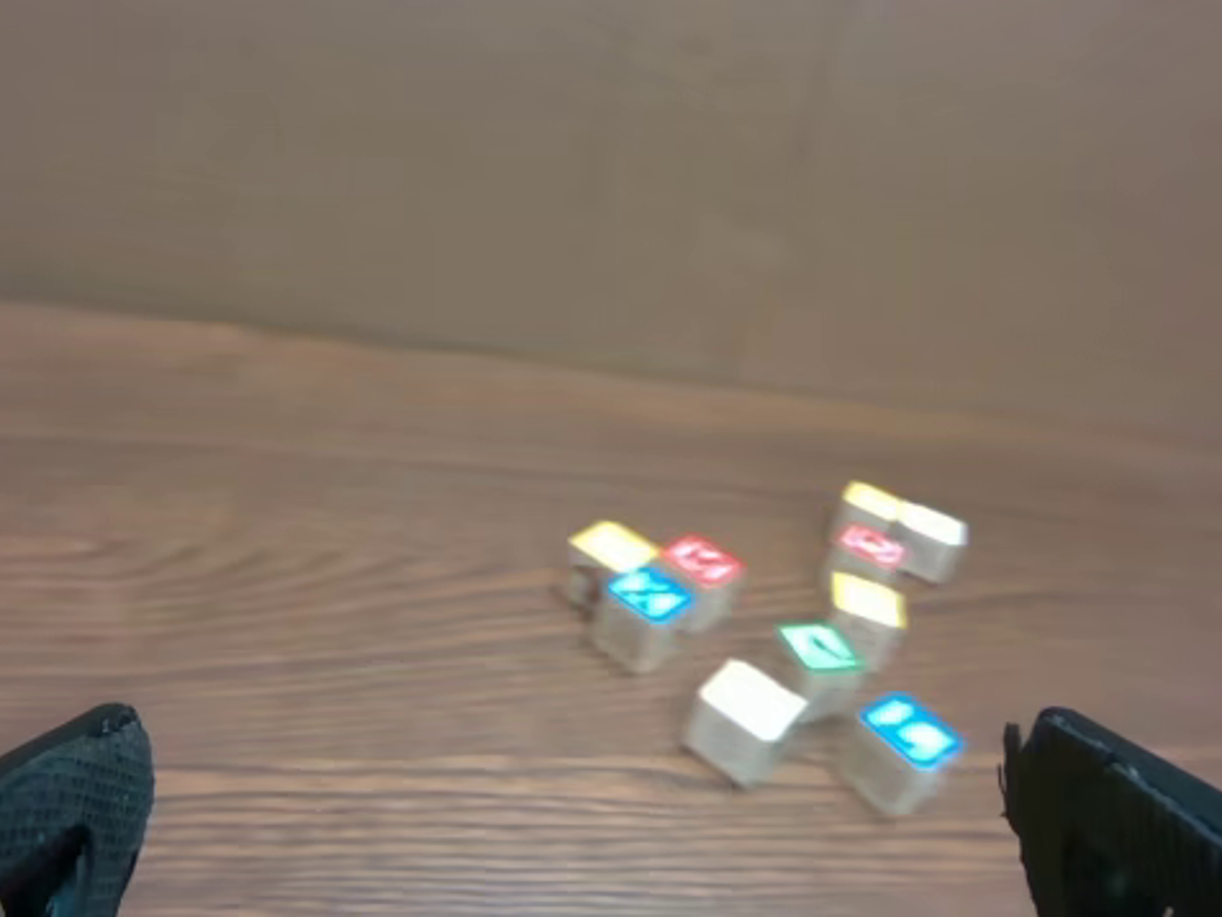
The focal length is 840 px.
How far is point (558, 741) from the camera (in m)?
0.32
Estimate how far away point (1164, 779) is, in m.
0.07
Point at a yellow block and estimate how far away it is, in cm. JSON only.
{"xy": [609, 543], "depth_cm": 39.2}
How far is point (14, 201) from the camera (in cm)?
52.6
